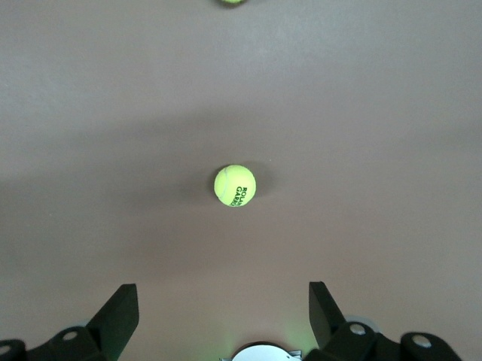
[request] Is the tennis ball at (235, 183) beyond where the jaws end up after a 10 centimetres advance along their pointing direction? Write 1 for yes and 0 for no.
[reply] 1
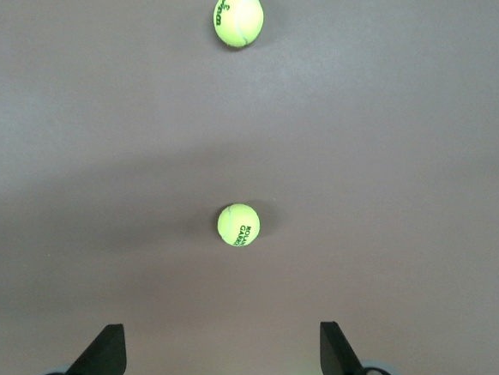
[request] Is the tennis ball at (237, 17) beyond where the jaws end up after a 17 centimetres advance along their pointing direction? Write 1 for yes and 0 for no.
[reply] 1
